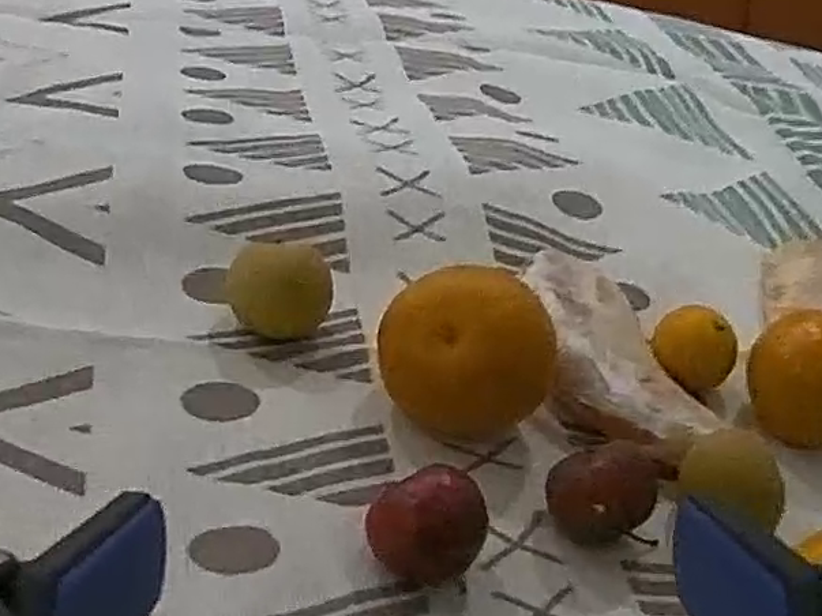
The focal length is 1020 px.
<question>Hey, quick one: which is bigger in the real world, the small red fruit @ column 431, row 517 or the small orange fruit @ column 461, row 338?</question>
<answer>the small orange fruit</answer>
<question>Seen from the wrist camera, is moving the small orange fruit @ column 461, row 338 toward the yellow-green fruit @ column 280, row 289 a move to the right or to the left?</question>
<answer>left</answer>
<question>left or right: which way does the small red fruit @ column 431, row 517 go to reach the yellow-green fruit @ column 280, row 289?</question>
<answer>left</answer>
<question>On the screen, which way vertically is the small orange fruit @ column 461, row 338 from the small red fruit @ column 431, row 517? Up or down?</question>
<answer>up</answer>
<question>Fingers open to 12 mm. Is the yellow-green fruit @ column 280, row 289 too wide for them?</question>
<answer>yes</answer>
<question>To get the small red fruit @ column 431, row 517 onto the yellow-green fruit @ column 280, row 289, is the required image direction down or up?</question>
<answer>up</answer>
